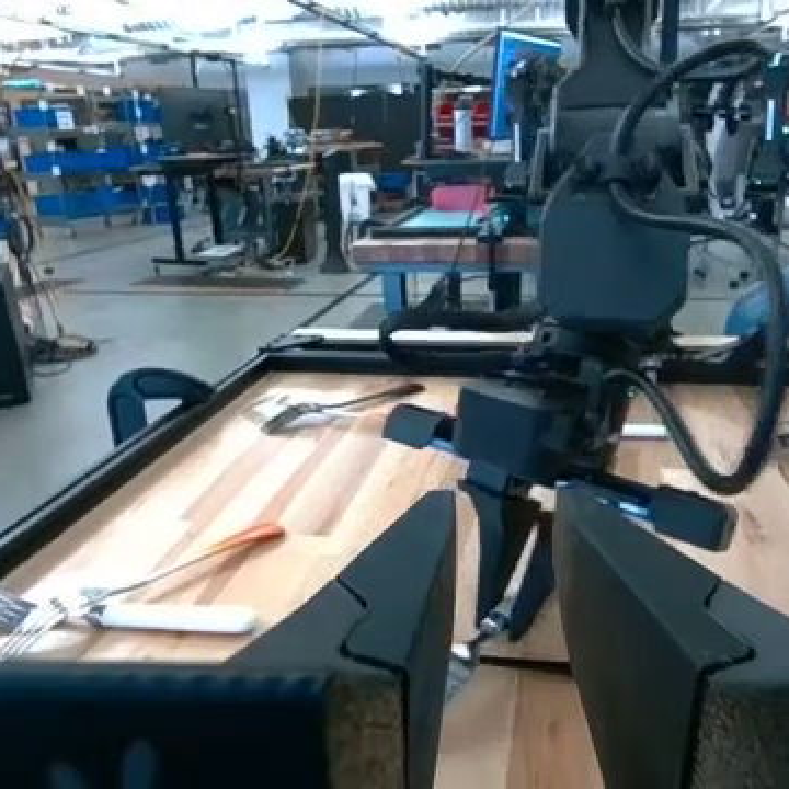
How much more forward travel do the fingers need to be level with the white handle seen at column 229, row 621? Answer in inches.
around 8.7 in
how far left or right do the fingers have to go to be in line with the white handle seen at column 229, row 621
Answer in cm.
12.9 cm left
